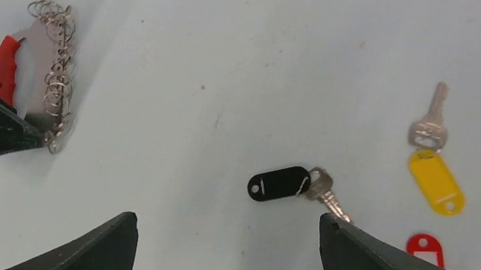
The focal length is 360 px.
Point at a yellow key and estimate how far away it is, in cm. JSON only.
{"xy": [435, 178], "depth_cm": 24.3}
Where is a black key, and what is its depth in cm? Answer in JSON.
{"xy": [291, 182], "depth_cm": 26.6}
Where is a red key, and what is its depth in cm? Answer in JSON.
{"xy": [424, 246], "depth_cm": 23.7}
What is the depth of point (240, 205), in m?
0.277
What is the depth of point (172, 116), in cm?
30.9
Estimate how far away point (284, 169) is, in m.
0.270
